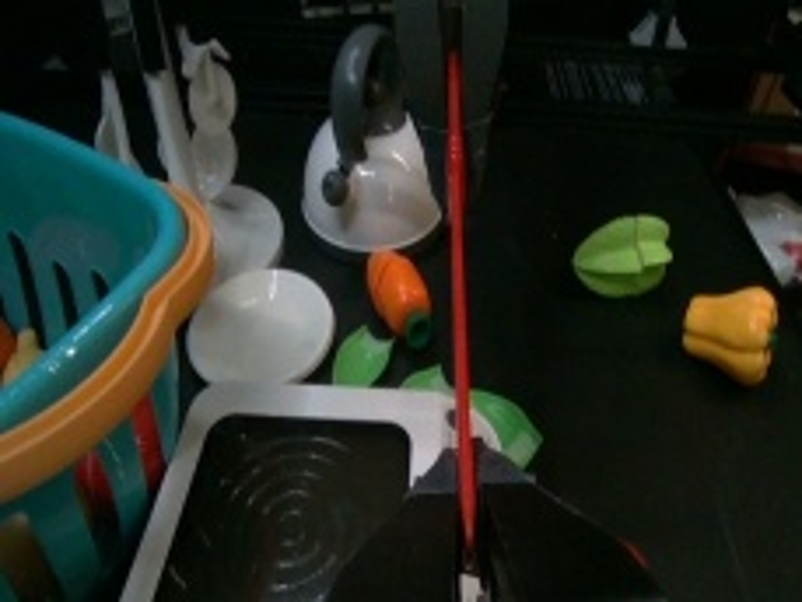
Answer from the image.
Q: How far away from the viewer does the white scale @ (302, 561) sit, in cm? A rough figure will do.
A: 24 centimetres
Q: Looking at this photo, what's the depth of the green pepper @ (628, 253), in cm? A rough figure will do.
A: 42 centimetres
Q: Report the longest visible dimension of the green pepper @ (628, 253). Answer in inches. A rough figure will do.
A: 3 inches
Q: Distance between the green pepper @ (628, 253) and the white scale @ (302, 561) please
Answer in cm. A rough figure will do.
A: 30 centimetres
